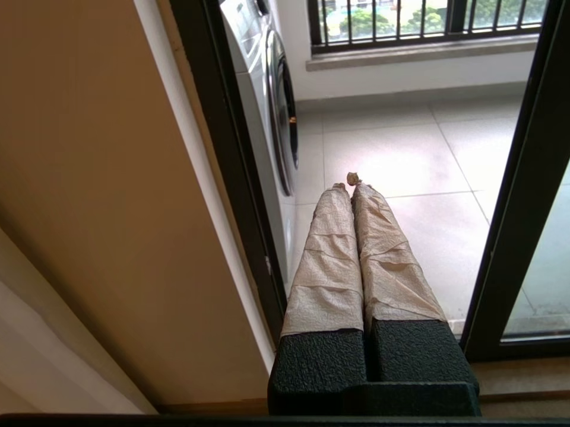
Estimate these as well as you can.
Compute the depth difference, the spot at pixel 444,292 minus the spot at pixel 569,140. (in inches) 23.2 inches
Tell me the distance from the viewpoint to the spot at pixel 394,186. (in inches) 60.7 inches
In terms of depth, which comes first from the camera: the spot at pixel 429,181 or the spot at pixel 239,356? The spot at pixel 239,356
From where this photo was taken, how far away is the spot at pixel 526,187 in inches? 24.8 inches
How far is the spot at pixel 429,181 to the spot at pixel 444,292 in inches? 21.4 inches
How far from the camera would you say the spot at pixel 420,136 is in inches? 69.6 inches
How long would a straight line from the spot at pixel 394,186 to the spot at pixel 420,136 be in inches? 15.4 inches
